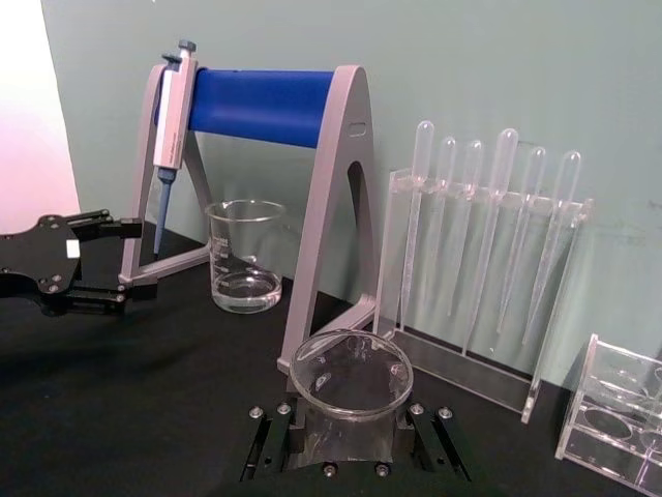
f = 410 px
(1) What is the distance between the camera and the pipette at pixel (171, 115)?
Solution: 44.3 centimetres
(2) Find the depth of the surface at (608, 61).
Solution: 30.4 centimetres
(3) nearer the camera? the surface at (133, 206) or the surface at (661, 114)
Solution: The surface at (661, 114)
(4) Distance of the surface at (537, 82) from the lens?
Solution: 33.5 centimetres
